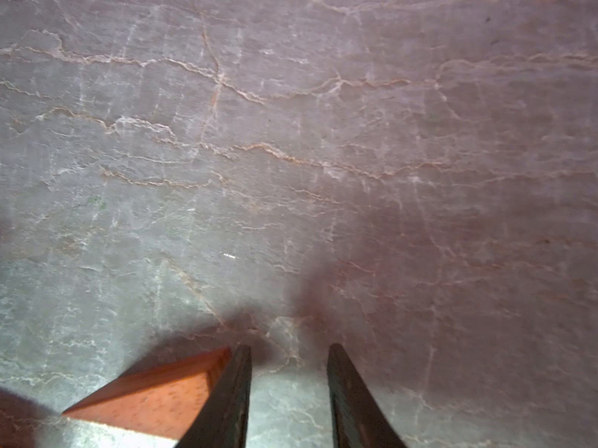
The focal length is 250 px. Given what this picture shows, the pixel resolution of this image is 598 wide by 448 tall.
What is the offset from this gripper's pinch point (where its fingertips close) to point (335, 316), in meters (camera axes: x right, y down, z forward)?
(0.022, -0.007, 0.030)

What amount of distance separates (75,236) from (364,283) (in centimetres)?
15.7

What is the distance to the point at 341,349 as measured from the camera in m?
0.09

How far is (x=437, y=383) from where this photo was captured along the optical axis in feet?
0.40

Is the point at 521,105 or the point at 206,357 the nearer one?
the point at 206,357

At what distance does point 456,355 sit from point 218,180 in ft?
0.47

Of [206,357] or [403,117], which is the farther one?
[403,117]

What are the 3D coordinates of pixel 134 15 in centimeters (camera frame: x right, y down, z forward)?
(-10.6, -12.6, 15.4)

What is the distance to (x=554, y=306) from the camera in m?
0.12

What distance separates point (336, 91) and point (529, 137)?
10.4cm

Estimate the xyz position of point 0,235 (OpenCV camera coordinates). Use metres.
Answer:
(-0.169, 0.006, 0.134)

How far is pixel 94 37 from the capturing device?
0.498ft

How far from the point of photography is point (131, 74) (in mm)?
147

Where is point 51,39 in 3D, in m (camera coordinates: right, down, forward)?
(-0.161, -0.112, 0.152)

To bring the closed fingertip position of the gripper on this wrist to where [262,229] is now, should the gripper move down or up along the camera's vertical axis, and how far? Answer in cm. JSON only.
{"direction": "up", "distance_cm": 4.6}

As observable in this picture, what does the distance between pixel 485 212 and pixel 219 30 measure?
180mm

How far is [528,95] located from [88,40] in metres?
0.26

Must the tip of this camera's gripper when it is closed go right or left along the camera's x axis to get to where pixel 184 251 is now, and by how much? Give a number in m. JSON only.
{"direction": "left", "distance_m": 0.057}

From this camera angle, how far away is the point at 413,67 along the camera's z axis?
145 mm

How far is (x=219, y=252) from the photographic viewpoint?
0.429ft

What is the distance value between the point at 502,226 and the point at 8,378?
26.1 cm

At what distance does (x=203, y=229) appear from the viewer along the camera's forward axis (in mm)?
133

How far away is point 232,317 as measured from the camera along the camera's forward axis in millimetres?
126

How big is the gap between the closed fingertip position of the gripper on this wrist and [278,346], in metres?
0.03
